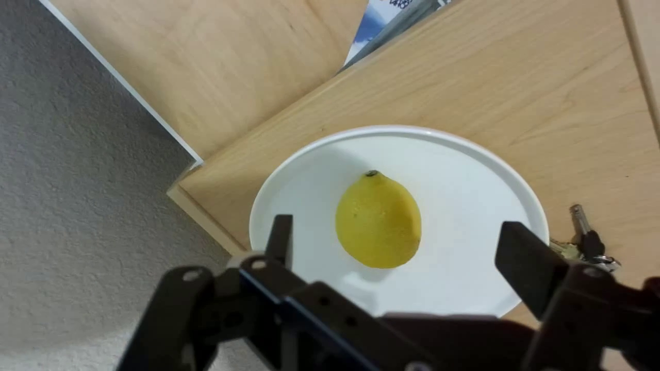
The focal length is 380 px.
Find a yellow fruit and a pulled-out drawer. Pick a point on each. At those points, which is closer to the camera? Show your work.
Yellow fruit: pixel (377, 220), depth ~ 28.3 cm
Pulled-out drawer: pixel (232, 66), depth ~ 32.6 cm
Comparison: 28.3 < 32.6
Closer: yellow fruit
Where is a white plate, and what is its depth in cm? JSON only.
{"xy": [480, 200], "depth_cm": 30.9}
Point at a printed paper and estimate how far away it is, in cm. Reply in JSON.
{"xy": [374, 26], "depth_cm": 28.6}
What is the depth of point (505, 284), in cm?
34.9
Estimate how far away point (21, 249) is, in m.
0.356
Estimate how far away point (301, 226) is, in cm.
35.9
